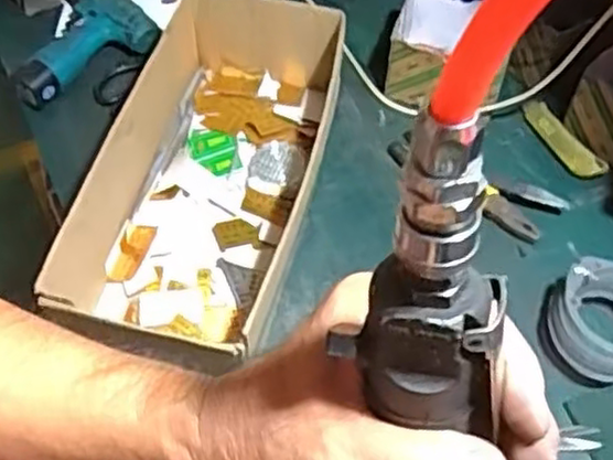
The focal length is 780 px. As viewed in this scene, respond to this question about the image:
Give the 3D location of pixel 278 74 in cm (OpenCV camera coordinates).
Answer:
(-3.5, -19.1, 95.3)

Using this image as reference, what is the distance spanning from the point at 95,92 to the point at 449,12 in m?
0.462

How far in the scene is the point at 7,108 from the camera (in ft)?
5.910

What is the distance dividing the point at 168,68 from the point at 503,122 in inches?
16.40

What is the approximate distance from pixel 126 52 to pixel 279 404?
0.811 m

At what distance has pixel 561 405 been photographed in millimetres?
784

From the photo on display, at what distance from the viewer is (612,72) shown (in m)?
1.001

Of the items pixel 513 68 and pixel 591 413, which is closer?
pixel 591 413

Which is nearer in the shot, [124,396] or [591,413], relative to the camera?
[124,396]

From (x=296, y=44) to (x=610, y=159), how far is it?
15.45 inches

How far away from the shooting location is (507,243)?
874 mm

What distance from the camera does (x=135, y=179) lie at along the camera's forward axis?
84.0 cm

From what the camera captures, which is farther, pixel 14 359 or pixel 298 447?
pixel 14 359

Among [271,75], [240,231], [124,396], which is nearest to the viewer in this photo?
[124,396]

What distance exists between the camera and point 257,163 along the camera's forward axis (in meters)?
0.888

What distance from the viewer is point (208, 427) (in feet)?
0.983

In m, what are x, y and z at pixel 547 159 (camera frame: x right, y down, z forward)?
(0.289, -0.085, 0.941)

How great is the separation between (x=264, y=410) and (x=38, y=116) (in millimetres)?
803

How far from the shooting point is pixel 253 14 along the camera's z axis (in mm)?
885

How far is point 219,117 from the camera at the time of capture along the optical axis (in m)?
0.939

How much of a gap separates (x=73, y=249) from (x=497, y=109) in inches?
21.23

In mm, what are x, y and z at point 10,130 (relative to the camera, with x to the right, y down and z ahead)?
(-686, -231, 1788)

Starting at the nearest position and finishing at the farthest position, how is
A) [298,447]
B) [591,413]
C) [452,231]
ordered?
[452,231] → [298,447] → [591,413]
